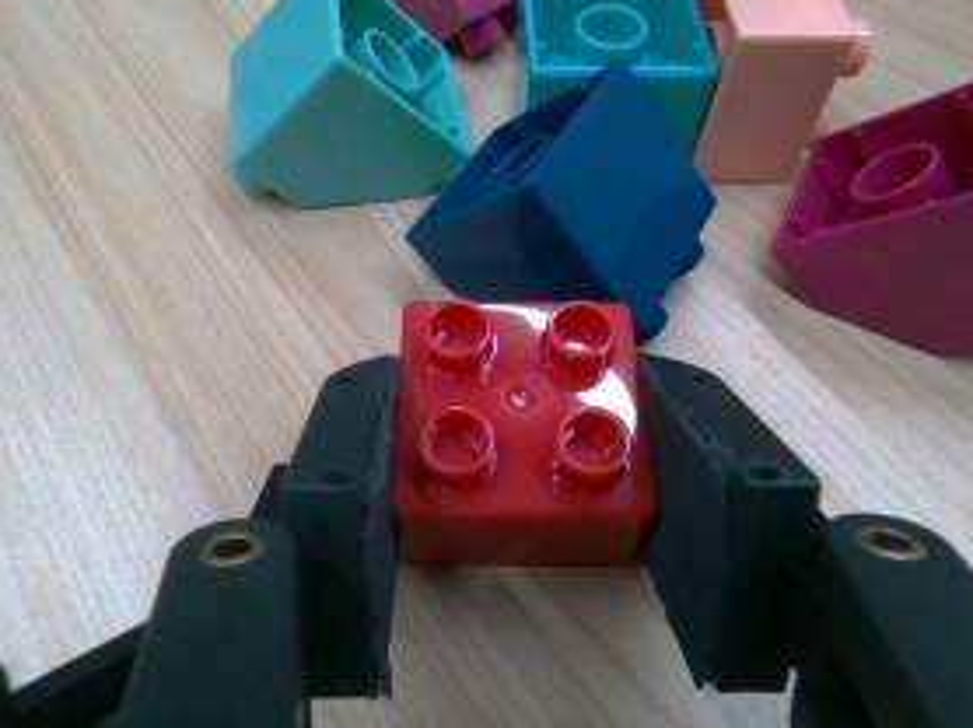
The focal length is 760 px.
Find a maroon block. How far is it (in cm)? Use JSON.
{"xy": [925, 229], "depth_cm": 10.6}
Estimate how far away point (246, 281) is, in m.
0.13
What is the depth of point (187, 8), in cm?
17.2
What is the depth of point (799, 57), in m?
0.12
